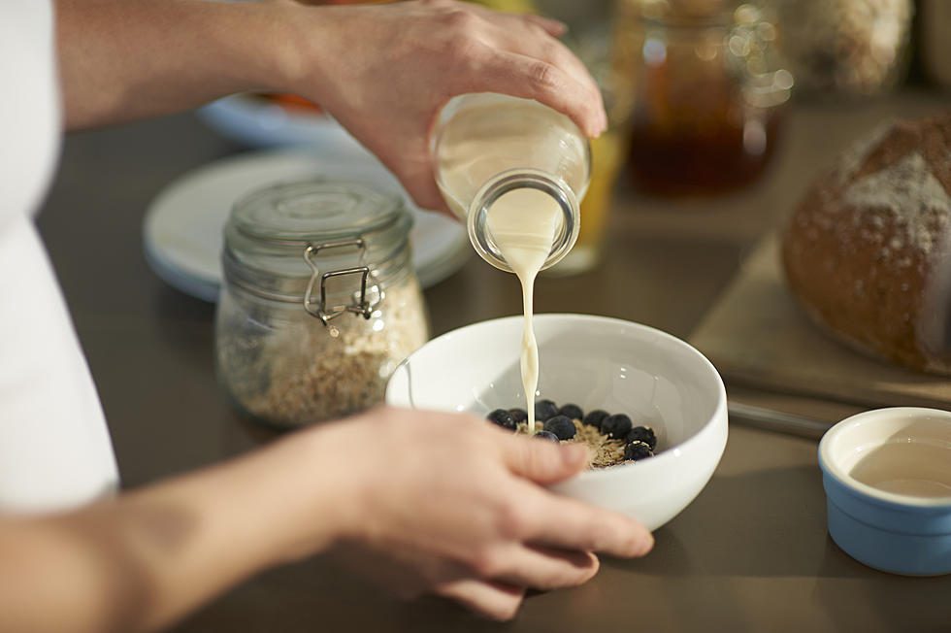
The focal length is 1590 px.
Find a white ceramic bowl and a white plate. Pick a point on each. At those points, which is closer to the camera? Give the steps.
White ceramic bowl: at (590, 384), depth: about 75.1 cm
White plate: at (236, 177), depth: about 104.1 cm
Comparison: 75.1 < 104.1
Closer to the camera: white ceramic bowl
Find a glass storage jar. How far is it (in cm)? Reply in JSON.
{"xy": [316, 300], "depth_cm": 76.7}
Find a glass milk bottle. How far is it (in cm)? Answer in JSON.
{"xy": [510, 165], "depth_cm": 73.4}
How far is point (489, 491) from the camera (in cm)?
60.6
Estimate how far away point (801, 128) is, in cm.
114.4
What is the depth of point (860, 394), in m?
0.798
